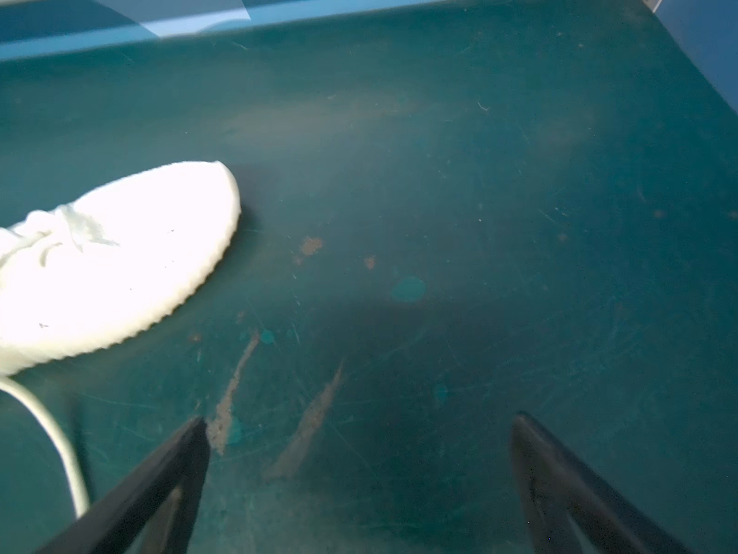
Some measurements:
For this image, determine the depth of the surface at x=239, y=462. About 0.152 metres
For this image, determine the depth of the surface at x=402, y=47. About 0.285 metres
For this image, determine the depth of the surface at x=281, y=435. About 0.156 metres
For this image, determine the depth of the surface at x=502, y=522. About 0.138 metres
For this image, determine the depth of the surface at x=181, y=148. About 0.250 metres
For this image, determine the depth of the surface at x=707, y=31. About 0.243 metres
